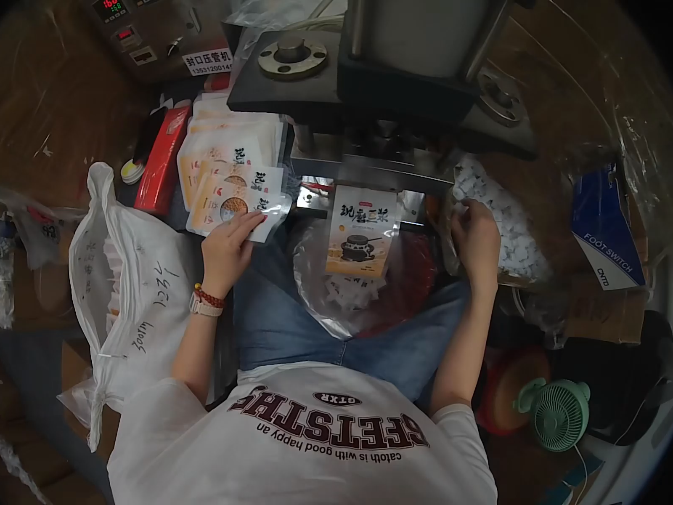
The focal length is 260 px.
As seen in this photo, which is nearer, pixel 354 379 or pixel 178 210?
pixel 354 379

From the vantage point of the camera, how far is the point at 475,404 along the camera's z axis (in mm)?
639

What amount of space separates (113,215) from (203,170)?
17.8 centimetres

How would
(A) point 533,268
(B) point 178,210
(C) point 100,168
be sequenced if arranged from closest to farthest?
(C) point 100,168, (A) point 533,268, (B) point 178,210

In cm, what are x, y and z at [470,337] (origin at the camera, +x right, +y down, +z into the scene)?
(19.9, 12.2, 33.1)

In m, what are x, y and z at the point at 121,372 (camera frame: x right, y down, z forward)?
(-0.385, 0.216, 0.309)

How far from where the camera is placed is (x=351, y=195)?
380mm

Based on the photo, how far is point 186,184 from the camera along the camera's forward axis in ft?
1.292

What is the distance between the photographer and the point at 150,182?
369 millimetres

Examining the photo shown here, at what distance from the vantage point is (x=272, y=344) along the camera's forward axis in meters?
0.476

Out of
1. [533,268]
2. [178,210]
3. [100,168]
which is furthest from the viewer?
[178,210]

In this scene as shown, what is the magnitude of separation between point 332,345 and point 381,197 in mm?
325

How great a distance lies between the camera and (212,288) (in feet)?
1.169

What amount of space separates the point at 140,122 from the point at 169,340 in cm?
48.8

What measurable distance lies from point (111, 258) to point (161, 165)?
20.1cm

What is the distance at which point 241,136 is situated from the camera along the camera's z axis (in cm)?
39.7

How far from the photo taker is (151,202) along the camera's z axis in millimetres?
365

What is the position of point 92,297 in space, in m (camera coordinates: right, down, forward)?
(-0.552, 0.097, 0.384)

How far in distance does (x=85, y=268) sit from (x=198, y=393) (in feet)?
1.172

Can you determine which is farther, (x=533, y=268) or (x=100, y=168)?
(x=533, y=268)

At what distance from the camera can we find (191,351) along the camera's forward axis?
0.333 m

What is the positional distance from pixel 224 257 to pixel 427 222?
0.333 metres
